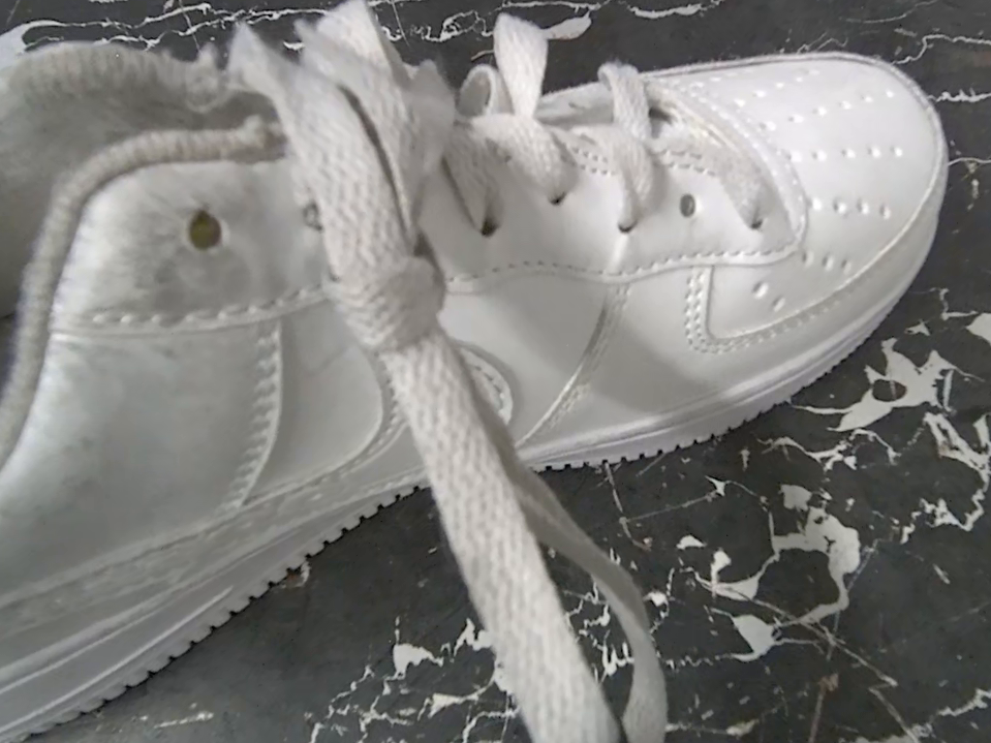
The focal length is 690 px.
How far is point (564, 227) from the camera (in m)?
0.12
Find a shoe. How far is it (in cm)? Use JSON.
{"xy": [41, 359], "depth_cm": 8.2}
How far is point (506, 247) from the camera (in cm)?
11.2
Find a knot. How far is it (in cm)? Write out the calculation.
Location: (393, 303)
Edges: (345, 321), (444, 289)
Size in the image = √((444 − 345)² + (321 − 289)²) = 104 px
Physical size ≈ 1.3 cm
Distance from the camera = focal length × physical size ÷ size in the image = 690 × 1.3 ÷ 104 = 8.6 cm
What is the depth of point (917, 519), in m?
0.18
